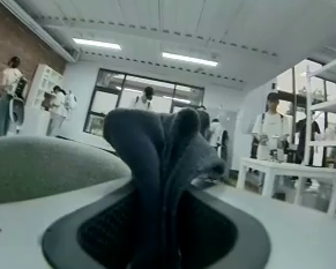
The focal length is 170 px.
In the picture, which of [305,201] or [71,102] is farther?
[71,102]

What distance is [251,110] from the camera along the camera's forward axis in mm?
4829

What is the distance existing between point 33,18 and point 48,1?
3.497ft

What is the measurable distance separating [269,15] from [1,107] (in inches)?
178.29

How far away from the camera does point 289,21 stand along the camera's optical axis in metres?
2.058

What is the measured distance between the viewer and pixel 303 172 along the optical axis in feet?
3.955

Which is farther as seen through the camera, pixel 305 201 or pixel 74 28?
pixel 74 28

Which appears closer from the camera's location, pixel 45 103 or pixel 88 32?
pixel 88 32

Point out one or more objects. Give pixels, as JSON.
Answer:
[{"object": "cloth", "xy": [158, 183]}]

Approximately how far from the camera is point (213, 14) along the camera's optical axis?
233.4 centimetres

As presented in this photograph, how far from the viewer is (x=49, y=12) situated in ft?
8.981

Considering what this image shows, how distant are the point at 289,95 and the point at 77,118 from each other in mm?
6830

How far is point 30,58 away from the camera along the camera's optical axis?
3316 millimetres

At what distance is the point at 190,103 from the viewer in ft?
16.182

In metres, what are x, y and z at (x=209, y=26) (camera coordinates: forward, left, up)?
(2.675, -0.773, 1.898)

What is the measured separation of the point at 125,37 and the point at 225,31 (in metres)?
2.260

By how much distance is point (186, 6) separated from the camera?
2270mm

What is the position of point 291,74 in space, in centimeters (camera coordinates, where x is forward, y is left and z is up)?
(519.1, -438.2, 189.7)
